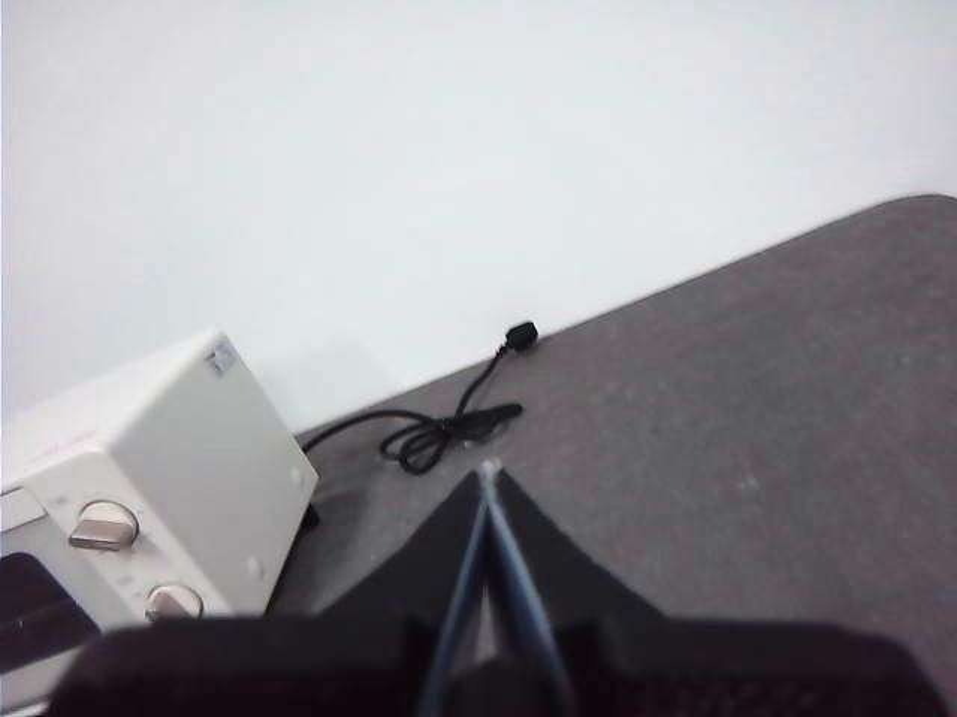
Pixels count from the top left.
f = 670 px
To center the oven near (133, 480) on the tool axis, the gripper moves 22 centimeters to the left and 15 centimeters down.
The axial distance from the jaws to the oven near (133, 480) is 25 centimeters.
